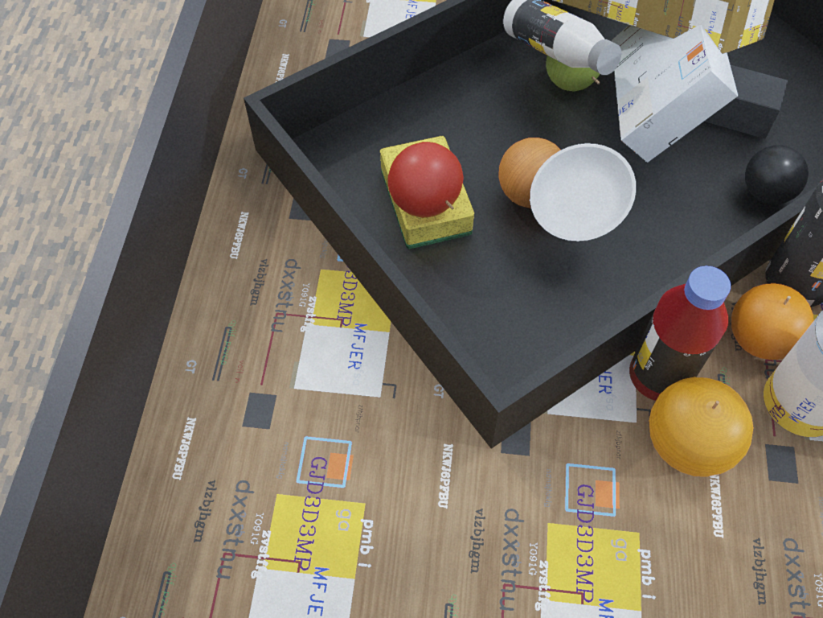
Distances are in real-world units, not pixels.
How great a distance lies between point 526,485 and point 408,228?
0.840 feet

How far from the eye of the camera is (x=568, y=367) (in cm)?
68.9

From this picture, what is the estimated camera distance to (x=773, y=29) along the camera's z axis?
98.4cm

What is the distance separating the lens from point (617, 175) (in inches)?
30.82

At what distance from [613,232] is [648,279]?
6.0cm

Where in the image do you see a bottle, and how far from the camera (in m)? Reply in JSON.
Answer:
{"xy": [681, 332], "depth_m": 0.661}

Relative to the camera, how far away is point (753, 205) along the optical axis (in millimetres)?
857

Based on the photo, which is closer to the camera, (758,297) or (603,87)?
(758,297)

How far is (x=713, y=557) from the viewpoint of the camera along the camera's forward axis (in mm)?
684

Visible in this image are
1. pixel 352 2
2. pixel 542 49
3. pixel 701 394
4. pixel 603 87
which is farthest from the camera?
pixel 352 2

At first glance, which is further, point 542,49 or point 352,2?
point 352,2

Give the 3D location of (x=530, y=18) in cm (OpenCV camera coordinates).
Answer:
(11.9, -29.2, 87.3)

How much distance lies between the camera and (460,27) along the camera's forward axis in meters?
0.933

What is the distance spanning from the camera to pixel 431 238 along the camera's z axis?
0.825m

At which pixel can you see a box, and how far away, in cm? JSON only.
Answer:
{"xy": [668, 86], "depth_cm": 80.2}

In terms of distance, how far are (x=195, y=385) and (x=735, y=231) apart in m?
0.529

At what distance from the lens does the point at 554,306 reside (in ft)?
2.618

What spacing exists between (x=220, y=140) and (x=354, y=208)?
16.6 cm

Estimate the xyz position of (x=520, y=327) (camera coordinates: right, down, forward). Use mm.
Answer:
(99, 17, 787)
